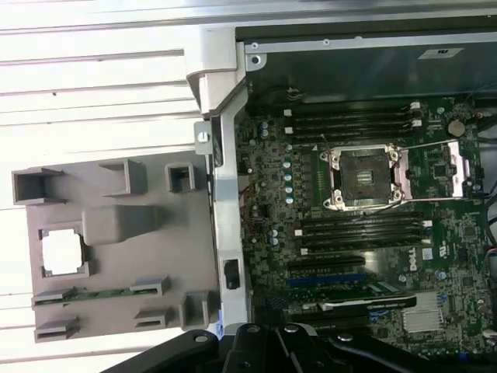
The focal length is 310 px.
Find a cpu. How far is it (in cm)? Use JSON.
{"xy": [63, 253], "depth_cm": 34.7}
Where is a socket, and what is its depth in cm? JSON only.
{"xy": [365, 179], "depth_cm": 35.8}
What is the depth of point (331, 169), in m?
0.355
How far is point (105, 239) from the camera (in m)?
0.228
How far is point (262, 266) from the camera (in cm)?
35.6
